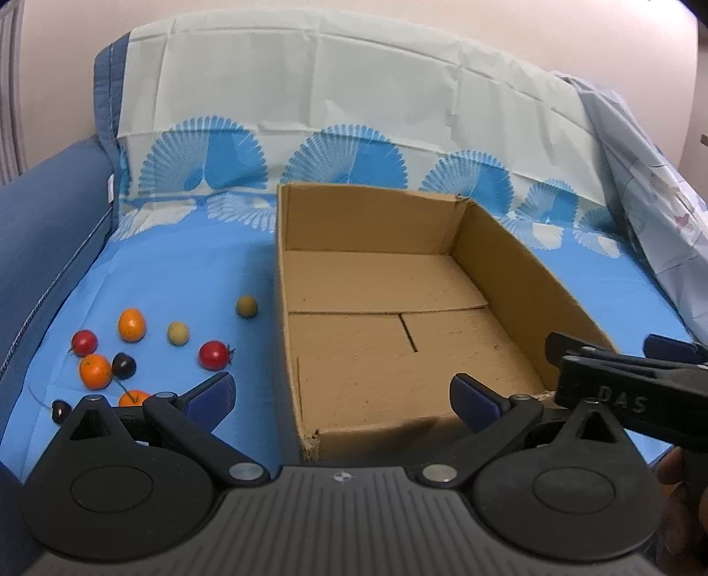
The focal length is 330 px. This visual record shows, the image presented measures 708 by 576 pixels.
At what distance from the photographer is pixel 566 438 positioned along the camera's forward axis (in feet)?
0.209

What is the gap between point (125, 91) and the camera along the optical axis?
1.528 ft

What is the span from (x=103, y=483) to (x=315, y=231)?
0.432 meters

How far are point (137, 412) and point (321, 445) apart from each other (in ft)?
0.307

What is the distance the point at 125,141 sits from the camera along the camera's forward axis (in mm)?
505

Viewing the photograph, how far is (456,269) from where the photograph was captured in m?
0.485

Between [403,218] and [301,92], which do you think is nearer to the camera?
[403,218]

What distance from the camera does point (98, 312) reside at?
35.6 centimetres

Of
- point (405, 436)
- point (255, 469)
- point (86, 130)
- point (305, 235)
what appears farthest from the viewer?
point (86, 130)

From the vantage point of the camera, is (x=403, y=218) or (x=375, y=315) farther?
(x=403, y=218)

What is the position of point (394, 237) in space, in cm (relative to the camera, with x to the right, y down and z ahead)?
(7.5, -8.9, 48.3)

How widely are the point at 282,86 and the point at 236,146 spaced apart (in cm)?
15.2

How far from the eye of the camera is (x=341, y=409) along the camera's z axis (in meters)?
0.283

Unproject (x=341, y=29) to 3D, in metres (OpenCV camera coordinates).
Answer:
(-0.005, -0.544, 0.508)

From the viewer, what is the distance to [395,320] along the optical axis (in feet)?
1.273

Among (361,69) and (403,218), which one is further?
(361,69)

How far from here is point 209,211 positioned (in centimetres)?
59.5

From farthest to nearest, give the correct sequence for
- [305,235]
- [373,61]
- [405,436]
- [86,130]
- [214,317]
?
1. [86,130]
2. [373,61]
3. [305,235]
4. [214,317]
5. [405,436]

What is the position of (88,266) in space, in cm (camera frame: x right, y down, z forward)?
(-43.1, -5.0, 43.0)

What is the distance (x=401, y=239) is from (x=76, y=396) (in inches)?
18.91

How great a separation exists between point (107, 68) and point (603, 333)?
0.909 m

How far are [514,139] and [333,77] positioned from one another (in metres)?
0.467

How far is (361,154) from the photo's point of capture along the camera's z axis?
640 millimetres
